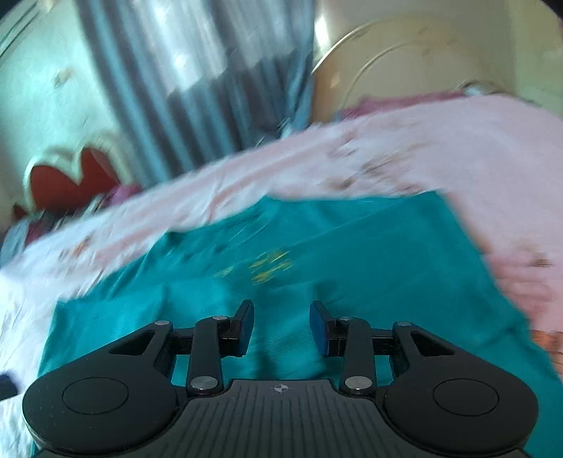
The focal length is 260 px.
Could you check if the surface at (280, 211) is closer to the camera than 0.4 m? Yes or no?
Yes.
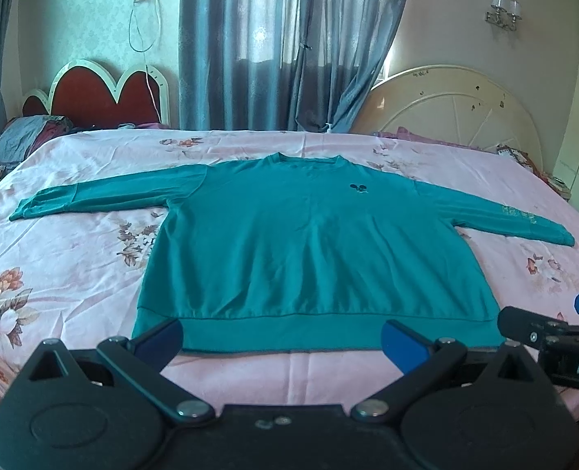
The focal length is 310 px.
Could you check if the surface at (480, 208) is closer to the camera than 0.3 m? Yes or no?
No.
